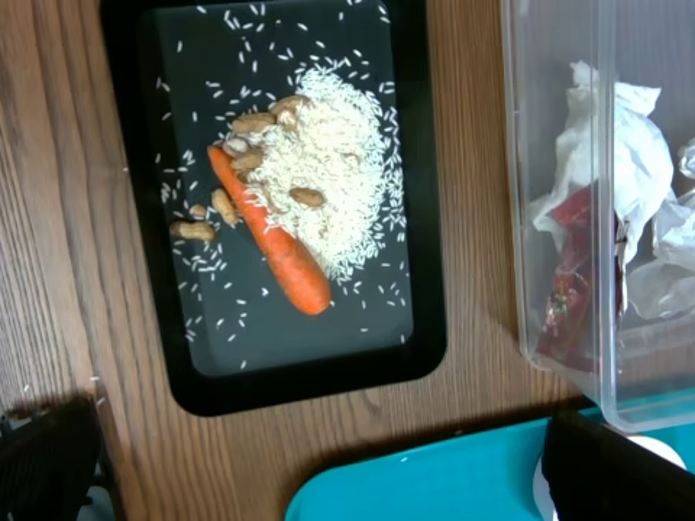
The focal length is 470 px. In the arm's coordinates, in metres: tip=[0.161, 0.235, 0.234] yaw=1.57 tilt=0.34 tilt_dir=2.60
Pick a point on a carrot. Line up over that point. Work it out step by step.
Carrot: at (300, 277)
Where the gripper would land: (259, 255)
Error right in the image ~ 0.026 m
Error up in the image ~ -0.013 m
Image right, in the arm's axes = (cos(yaw), sin(yaw)) = (cos(1.57), sin(1.57)) = (0.001, 1.000)
Image up, in the arm's axes = (-sin(yaw), cos(yaw)) = (-1.000, 0.001)
Move = error right * image right + error up * image up = 0.026 * (0.001, 1.000) + (-0.013) * (-1.000, 0.001) = (0.013, 0.026) m
Target = tip + move = (0.161, 0.235) + (0.013, 0.026) = (0.174, 0.261) m
Length of the move = sqrt(0.013**2 + 0.026**2) = 0.029 m
Lined up before the move (within 0.02 m)? 0.029 >= 0.02, so no
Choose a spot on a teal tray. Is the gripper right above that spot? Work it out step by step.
Teal tray: at (458, 478)
Where the gripper would land: (259, 255)
Error right in the image ~ 0.163 m
Error up in the image ~ -0.192 m
Image right, in the arm's axes = (cos(yaw), sin(yaw)) = (cos(1.57), sin(1.57)) = (0.001, 1.000)
Image up, in the arm's axes = (-sin(yaw), cos(yaw)) = (-1.000, 0.001)
Move = error right * image right + error up * image up = 0.163 * (0.001, 1.000) + (-0.192) * (-1.000, 0.001) = (0.192, 0.163) m
Target = tip + move = (0.161, 0.235) + (0.192, 0.163) = (0.353, 0.398) m
Length of the move = sqrt(0.192**2 + 0.163**2) = 0.252 m
Lined up (within 0.02 m)? 0.252 >= 0.02, so no
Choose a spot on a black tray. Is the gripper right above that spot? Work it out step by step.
Black tray: at (297, 356)
Where the gripper would land: (259, 255)
Error right in the image ~ 0.028 m
Error up in the image ~ -0.077 m
Image right, in the arm's axes = (cos(yaw), sin(yaw)) = (cos(1.57), sin(1.57)) = (0.001, 1.000)
Image up, in the arm's axes = (-sin(yaw), cos(yaw)) = (-1.000, 0.001)
Move = error right * image right + error up * image up = 0.028 * (0.001, 1.000) + (-0.077) * (-1.000, 0.001) = (0.077, 0.028) m
Target = tip + move = (0.161, 0.235) + (0.077, 0.028) = (0.238, 0.263) m
Length of the move = sqrt(0.077**2 + 0.028**2) = 0.082 m
Lined up (within 0.02 m)? 0.082 >= 0.02, so no
